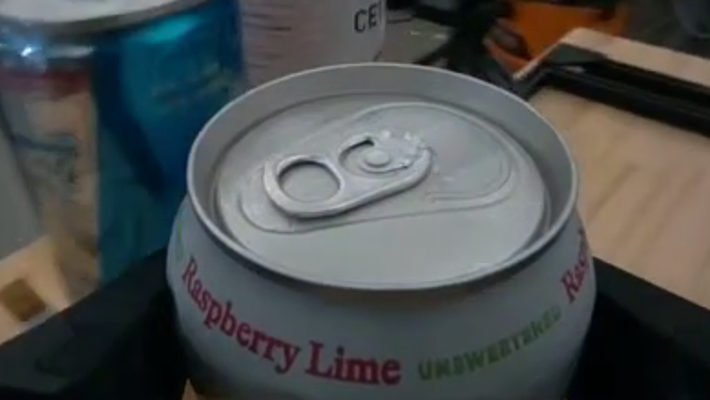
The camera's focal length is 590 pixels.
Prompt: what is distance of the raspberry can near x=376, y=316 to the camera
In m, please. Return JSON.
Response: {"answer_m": 0.071}

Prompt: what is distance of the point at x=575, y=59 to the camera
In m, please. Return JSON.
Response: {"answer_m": 0.721}

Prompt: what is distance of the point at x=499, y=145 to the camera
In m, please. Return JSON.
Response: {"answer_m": 0.089}

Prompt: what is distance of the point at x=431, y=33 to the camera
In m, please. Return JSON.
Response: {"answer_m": 2.866}

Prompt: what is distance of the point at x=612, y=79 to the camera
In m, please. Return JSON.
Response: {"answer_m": 0.699}

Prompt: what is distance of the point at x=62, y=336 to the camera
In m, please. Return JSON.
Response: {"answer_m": 0.067}

